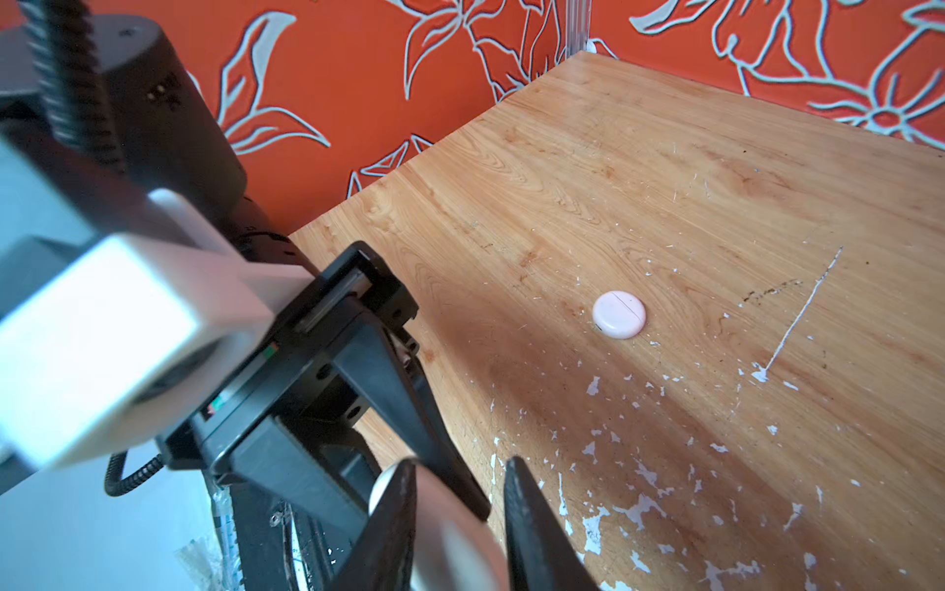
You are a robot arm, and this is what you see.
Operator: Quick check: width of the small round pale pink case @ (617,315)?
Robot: It measures about 5.2 cm.
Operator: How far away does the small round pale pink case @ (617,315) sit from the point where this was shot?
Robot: Its depth is about 33.8 cm.
